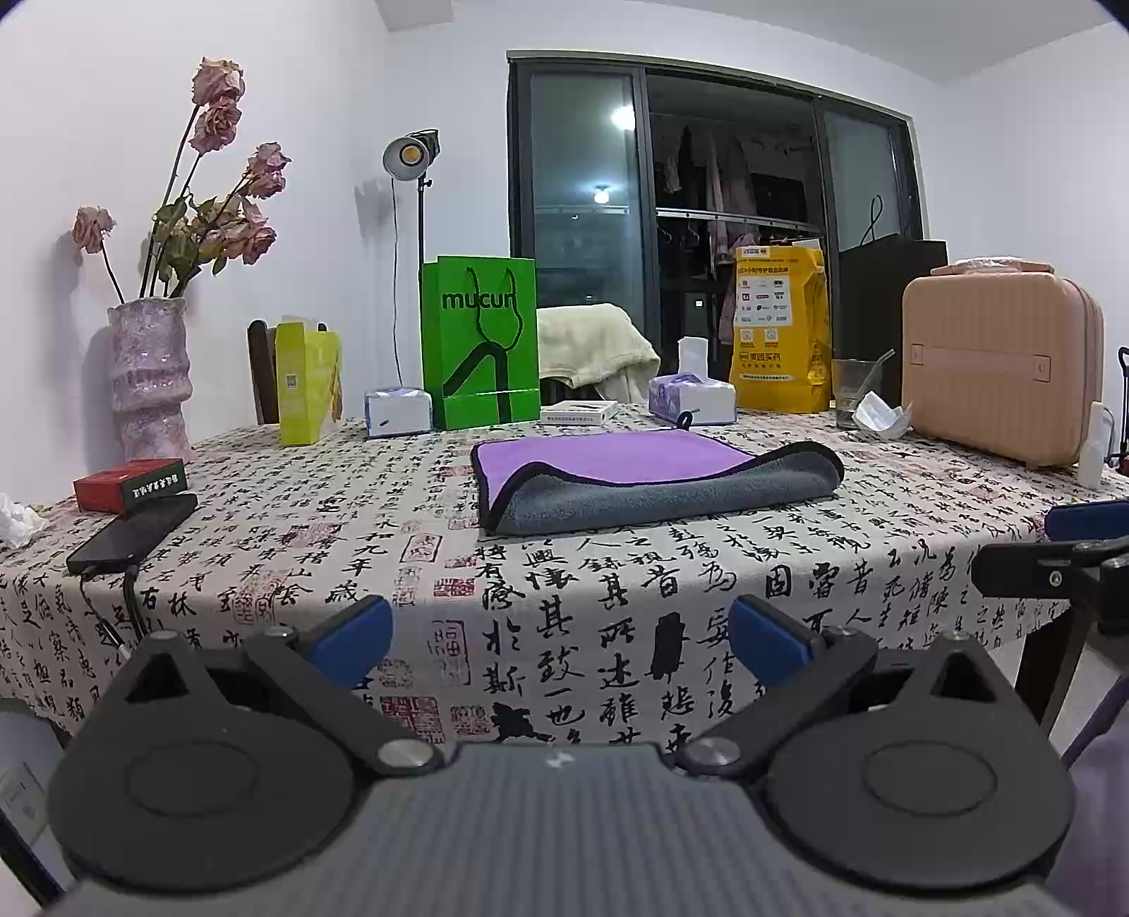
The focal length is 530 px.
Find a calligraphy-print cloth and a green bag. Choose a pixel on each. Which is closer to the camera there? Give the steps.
Calligraphy-print cloth: at (564, 585), depth ≈ 27.2 cm
Green bag: at (480, 343), depth ≈ 79.0 cm
Compare the depths: 27.2 < 79.0
Closer: calligraphy-print cloth
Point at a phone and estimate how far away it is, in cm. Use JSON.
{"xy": [134, 532], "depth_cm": 32.2}
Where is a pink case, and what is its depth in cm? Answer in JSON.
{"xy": [998, 367], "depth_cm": 47.0}
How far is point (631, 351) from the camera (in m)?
1.705
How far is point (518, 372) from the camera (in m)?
0.833
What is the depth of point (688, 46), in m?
1.946
